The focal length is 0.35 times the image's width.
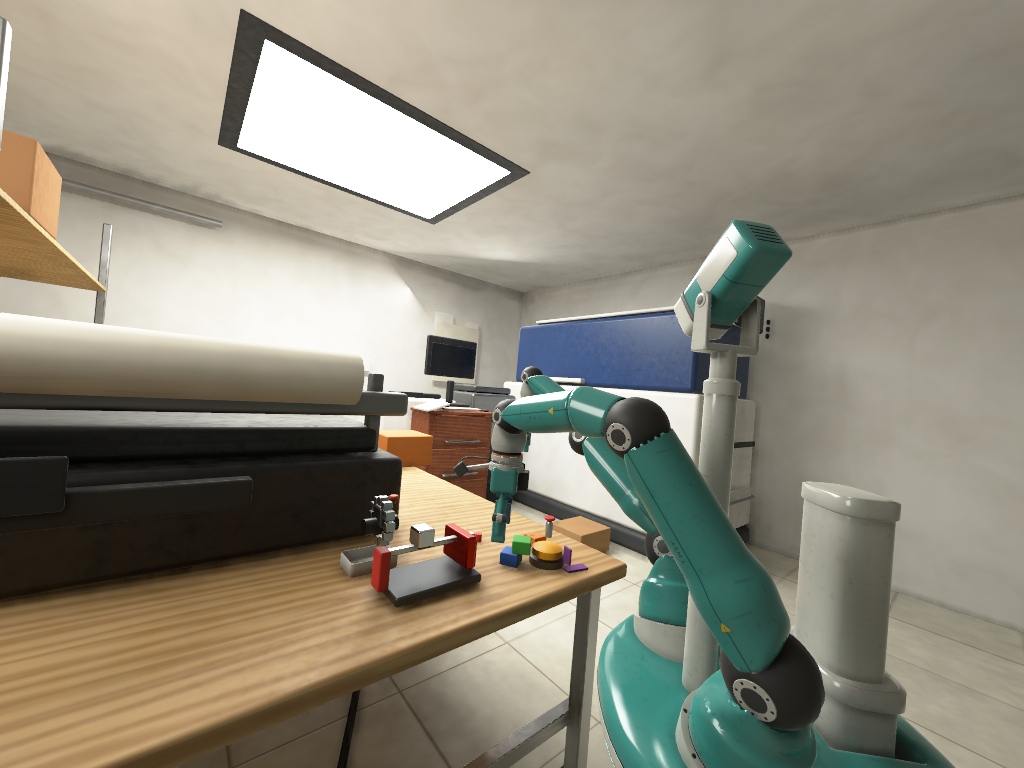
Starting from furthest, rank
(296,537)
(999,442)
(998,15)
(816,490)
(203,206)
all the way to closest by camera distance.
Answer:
(203,206) → (999,442) → (998,15) → (296,537) → (816,490)

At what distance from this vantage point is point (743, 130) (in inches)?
93.21

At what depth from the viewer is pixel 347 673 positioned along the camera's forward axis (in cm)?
75.6

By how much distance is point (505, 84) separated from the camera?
7.098 feet

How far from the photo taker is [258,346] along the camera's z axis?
45.48 inches

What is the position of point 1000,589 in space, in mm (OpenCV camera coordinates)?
(3370, 1418, 2723)

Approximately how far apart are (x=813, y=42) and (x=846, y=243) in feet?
7.81

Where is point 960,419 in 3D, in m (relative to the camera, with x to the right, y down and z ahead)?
(3.313, 0.262, 2.916)

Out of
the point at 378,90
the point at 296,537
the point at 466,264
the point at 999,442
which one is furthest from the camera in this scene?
the point at 466,264

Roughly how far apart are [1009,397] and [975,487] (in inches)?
26.37

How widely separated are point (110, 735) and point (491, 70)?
2.68 m

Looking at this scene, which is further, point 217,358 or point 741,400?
point 741,400

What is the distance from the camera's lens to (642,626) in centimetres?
80.7

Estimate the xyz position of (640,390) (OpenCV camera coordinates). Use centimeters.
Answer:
(115.8, 5.9, 355.7)

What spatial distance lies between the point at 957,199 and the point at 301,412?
4.52m

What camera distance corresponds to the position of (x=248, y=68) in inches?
86.50

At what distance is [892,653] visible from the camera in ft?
7.48

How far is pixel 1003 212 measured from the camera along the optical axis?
9.283 ft

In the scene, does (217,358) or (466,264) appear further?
(466,264)

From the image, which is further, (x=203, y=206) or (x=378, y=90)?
(x=203, y=206)

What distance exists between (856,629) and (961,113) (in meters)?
3.00

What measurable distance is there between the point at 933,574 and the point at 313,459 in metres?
4.33

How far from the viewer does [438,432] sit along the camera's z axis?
3469 mm
